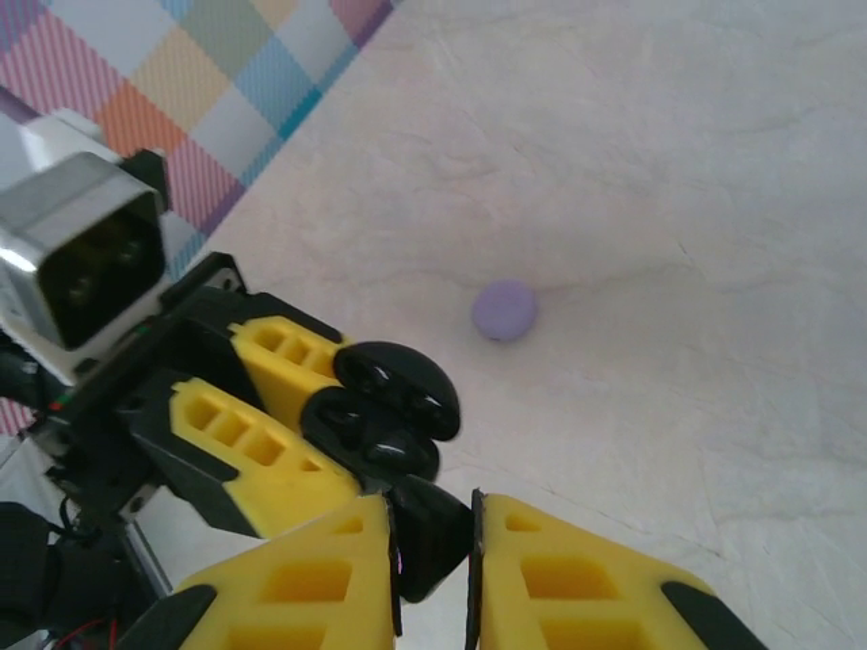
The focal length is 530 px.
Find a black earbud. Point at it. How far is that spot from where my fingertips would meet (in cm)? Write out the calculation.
Where the fingertips would meet: pixel (435, 527), depth ≈ 9.3 cm
Black earbud: pixel (431, 535), depth ≈ 8.3 cm
Ahead = object depth − fingertip depth = 8.3 − 9.3 = -1.0 cm
Right of the fingertips ≈ -0.1 cm
Down from the fingertips ≈ -0.2 cm
Distance = √(ahead² + right² + down²) = √((-1.0)² + (-0.1)² + (-0.2)²) = 1.0 cm
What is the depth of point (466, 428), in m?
0.39
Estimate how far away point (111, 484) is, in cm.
18.4
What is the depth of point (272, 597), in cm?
6.8
